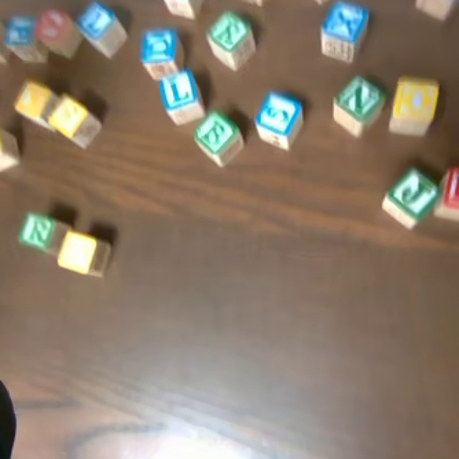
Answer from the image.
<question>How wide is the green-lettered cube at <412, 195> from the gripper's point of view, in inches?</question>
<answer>roughly 1.5 inches</answer>
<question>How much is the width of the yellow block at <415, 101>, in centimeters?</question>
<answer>I'd say 3.0 centimeters.</answer>
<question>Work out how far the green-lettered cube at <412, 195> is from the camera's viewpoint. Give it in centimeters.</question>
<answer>Roughly 33.5 centimeters from the viewpoint.</answer>
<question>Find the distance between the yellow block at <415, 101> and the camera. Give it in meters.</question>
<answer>Somewhere near 0.347 meters.</answer>
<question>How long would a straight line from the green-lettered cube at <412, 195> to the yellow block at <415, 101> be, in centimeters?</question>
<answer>Roughly 7.7 centimeters in a straight line.</answer>
